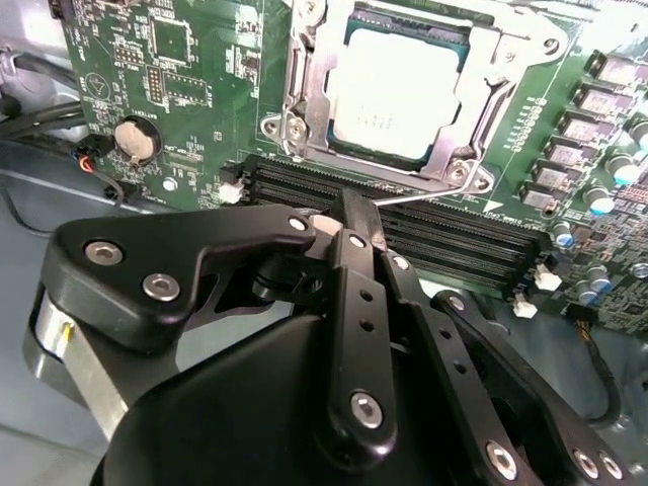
the point at [490, 319] z-depth: 201mm
far object the cpu at [393, 94] vs the point at [71, 177]: The point at [71, 177]
camera depth of the point at [319, 72]: 152mm
more remote of the point at [345, 379] and the point at [304, 137]: The point at [304, 137]
the point at [28, 264] depth estimate: 183mm
